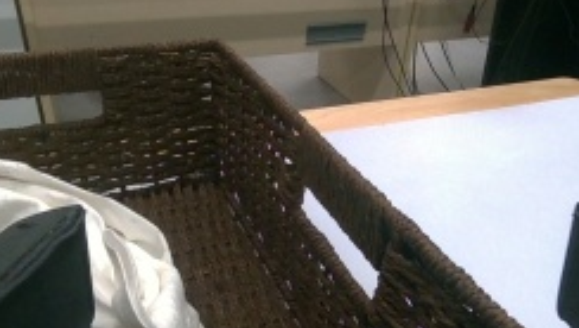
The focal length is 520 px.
**Question:** Could you check which is nearer to the camera, pixel 295,74 or pixel 404,86?
**Answer:** The nearer one is pixel 404,86.

**Question:** Estimate depth: pixel 162,29. Use m. A rough figure will do.
**Answer:** Approximately 1.4 meters.

**Question:** Which is the closer of the two, pixel 570,155 or pixel 295,179?
**Answer:** Pixel 295,179 is nearer.

**Question:** Give me the depth of pixel 205,13. Use m. A rough figure will do.
**Answer:** The depth is 1.5 meters.

**Question:** Compute the depth of pixel 240,1 in camera coordinates. Use m. A rough figure will do.
**Answer:** It's about 1.5 meters away.

**Question:** Next, the distance between pixel 295,74 and pixel 570,155. Use m. A rough figure will do.
**Answer:** ~1.9 meters

